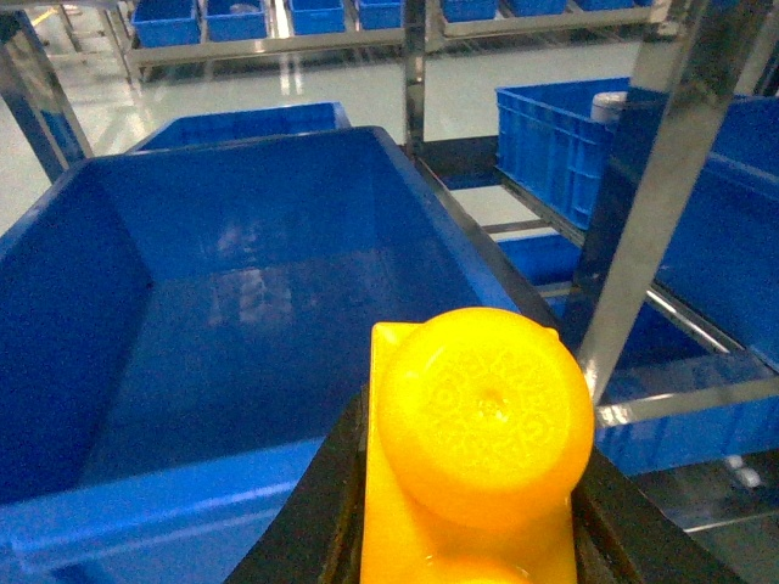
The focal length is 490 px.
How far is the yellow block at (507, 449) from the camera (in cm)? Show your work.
Actual size ≈ 3.0 cm
Endpoints: (368, 443), (588, 453)
Size in the image = √((588 − 368)² + (453 − 443)²) = 220 px
Distance from the camera = focal length × actual size ÷ size in the image = 490 × 3.0 ÷ 220 = 6.7 cm
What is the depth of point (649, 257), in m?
0.325
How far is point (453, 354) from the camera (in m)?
0.067
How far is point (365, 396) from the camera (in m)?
0.083
